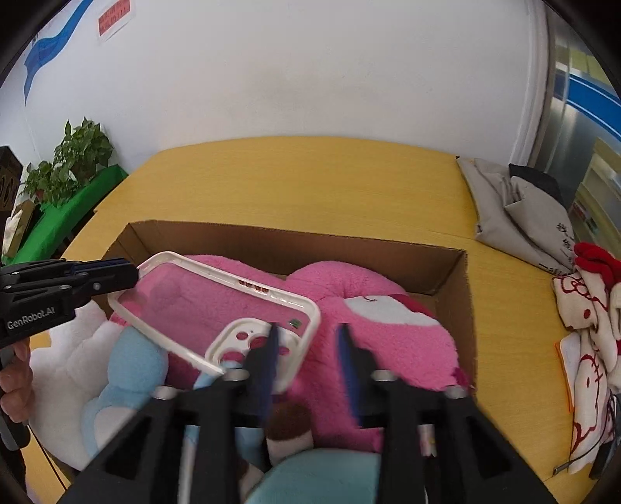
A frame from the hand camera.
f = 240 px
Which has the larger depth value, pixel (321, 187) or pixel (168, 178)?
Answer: Pixel (168, 178)
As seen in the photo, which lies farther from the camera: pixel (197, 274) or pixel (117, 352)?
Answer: Pixel (197, 274)
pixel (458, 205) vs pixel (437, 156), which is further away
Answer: Pixel (437, 156)
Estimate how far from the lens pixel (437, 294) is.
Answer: Approximately 25.2cm
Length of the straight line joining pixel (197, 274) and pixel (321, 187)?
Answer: Approximately 32.5cm
